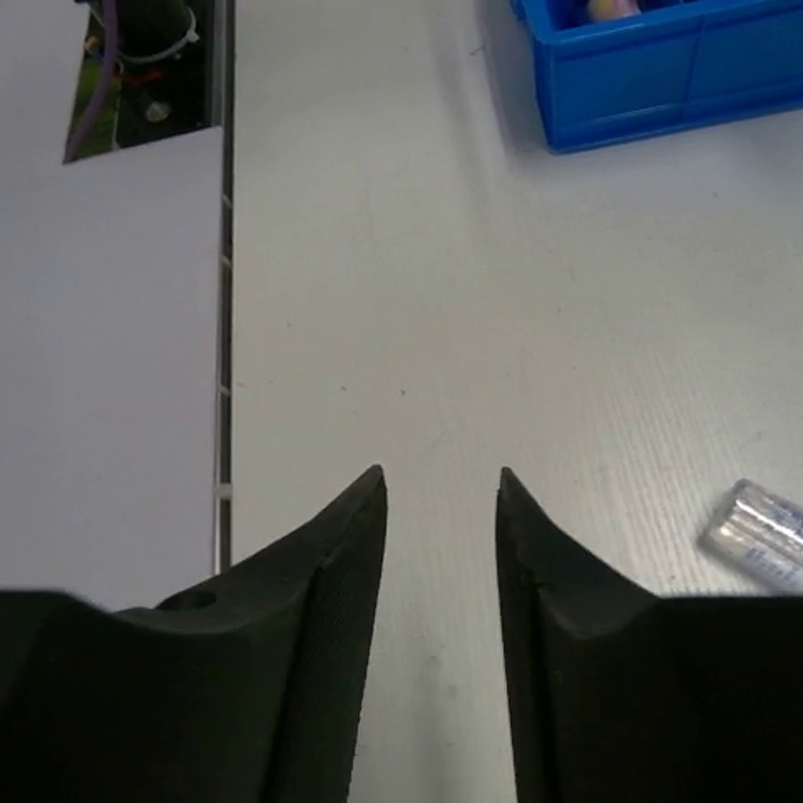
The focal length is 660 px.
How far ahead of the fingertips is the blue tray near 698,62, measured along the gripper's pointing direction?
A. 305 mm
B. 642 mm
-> A. 305 mm
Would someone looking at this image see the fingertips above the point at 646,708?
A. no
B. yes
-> B. yes
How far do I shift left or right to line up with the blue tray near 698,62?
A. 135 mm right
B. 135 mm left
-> A. 135 mm right
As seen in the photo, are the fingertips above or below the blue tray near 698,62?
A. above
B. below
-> B. below
